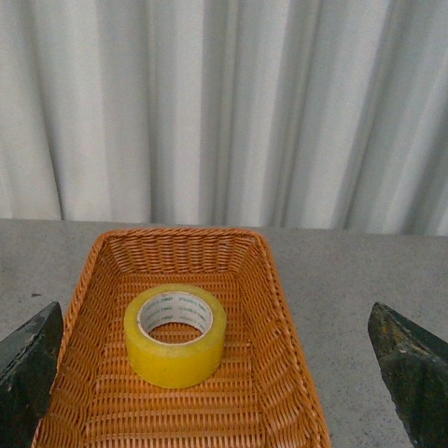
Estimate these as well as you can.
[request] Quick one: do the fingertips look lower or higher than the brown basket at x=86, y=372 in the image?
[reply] Higher.
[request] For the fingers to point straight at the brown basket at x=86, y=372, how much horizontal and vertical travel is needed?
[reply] 105 mm left, 257 mm down.
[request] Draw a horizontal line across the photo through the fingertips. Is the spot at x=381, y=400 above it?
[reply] No.
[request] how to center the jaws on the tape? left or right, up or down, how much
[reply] 11 mm left, 271 mm down.
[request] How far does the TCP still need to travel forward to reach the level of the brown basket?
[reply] 185 mm.
